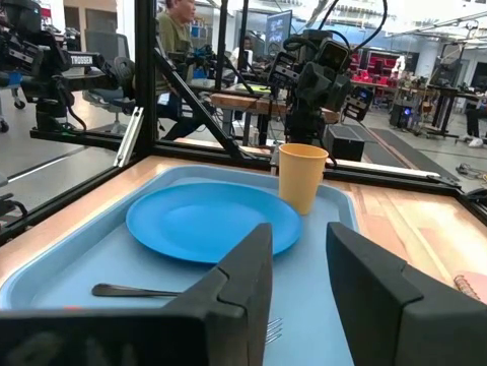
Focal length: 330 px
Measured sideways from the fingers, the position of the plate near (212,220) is 10.6 cm left.
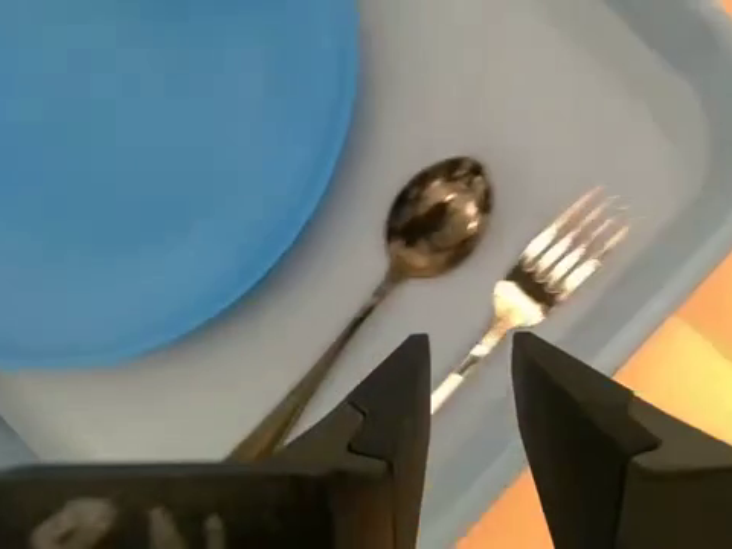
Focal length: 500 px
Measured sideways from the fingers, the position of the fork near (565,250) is 4.6 cm right.
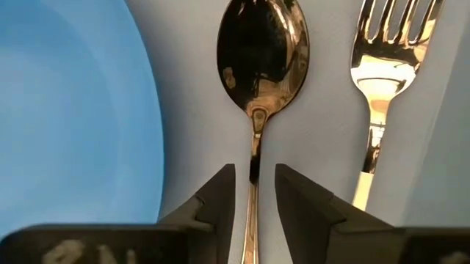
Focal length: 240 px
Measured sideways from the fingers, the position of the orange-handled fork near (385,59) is 5.0 cm right.
